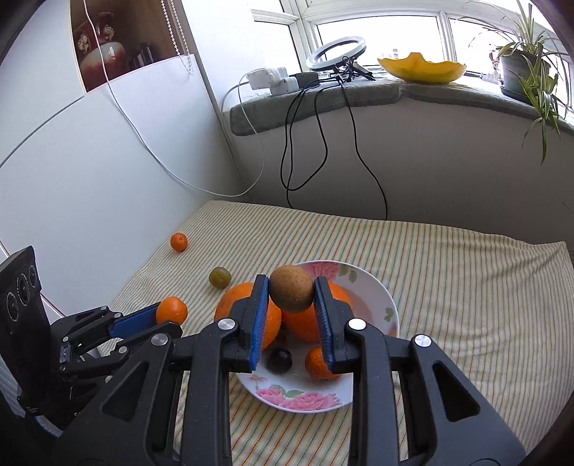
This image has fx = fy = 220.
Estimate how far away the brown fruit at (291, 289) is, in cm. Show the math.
True size: about 2.5 cm
Edge pixels: (291, 265), (291, 312)
Size in the image = 312 - 265 = 47 px
Distance from the camera = focal length * true size / size in the image = 220 * 2.5 / 47 = 11.7 cm
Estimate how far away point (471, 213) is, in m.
0.353
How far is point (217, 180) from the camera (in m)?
0.580
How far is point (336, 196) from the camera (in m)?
0.505
